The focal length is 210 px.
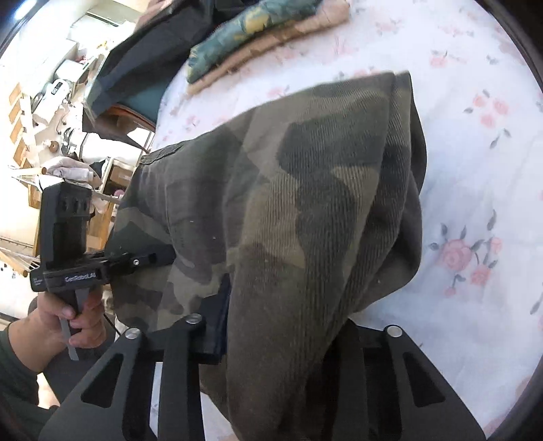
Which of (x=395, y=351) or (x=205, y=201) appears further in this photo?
(x=205, y=201)

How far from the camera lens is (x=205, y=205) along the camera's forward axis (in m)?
0.120

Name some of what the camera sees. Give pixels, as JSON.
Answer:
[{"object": "dark garment", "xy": [142, 64]}]

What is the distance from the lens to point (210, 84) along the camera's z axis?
0.824 feet

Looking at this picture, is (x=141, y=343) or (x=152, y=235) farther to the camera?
(x=152, y=235)

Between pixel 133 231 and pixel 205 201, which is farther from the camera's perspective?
pixel 133 231

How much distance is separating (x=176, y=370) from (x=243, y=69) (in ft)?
0.919

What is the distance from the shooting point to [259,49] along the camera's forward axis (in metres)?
0.195

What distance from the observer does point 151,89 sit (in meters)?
0.371

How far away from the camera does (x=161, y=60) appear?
358 millimetres

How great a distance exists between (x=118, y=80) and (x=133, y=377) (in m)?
0.524

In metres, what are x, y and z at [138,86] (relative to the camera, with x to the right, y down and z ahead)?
(-0.293, -0.326, 0.338)

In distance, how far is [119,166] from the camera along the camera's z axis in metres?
1.786

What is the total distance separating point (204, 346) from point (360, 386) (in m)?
0.055

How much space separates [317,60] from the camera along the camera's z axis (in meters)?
0.132

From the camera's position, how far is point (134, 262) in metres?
0.167

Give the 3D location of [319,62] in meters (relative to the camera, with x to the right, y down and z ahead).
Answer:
(0.047, -0.138, 0.130)
